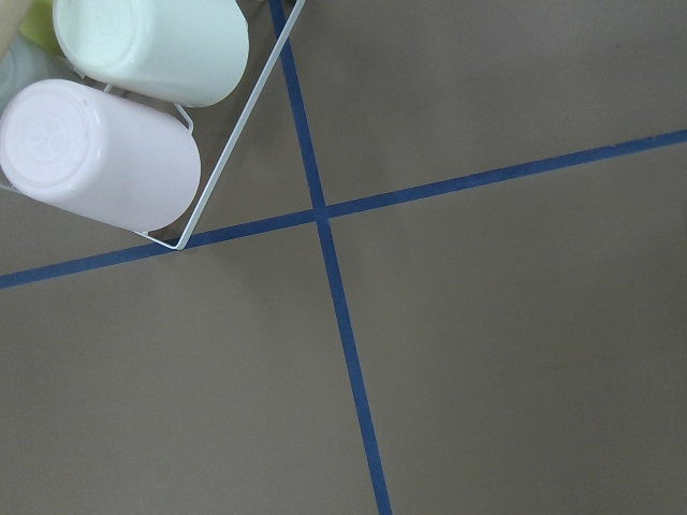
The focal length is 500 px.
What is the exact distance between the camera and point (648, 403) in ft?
1.257

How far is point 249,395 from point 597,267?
0.938 feet

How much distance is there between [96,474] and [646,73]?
0.530 meters

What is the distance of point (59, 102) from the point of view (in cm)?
22.6

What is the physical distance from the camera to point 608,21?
393mm

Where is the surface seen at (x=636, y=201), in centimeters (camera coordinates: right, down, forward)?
(22.8, -4.6, 38.8)

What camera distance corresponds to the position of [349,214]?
1.273ft

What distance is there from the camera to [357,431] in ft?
1.254

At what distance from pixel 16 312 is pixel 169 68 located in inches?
9.84

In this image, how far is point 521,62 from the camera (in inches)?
15.44

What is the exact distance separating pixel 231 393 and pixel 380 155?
217 mm

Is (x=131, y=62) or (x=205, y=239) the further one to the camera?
(x=205, y=239)

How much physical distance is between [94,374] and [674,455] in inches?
17.71

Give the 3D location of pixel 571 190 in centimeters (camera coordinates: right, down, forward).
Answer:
(17.7, -5.5, 38.9)

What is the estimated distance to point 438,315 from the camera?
1.264ft

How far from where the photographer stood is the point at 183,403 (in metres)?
0.382

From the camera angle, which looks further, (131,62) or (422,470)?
(422,470)

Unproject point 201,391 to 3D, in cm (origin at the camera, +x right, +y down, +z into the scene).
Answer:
(-10.9, 10.0, 38.3)

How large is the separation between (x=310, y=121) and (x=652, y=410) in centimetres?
34.6

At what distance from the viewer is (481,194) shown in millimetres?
389

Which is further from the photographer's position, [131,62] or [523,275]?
[523,275]
